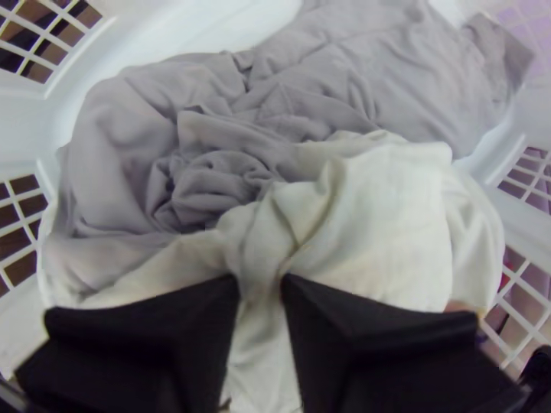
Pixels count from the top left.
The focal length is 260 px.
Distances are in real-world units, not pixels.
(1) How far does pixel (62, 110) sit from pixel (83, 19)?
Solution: 8.3 cm
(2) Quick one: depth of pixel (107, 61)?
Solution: 16.5 cm
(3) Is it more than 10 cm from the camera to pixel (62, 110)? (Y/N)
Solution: Y
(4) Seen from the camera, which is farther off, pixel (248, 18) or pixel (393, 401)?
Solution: Pixel (248, 18)
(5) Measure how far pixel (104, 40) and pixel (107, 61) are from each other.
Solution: 2.0 cm
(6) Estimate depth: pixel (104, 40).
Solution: 15.3 cm
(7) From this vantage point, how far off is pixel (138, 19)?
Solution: 15.6 cm
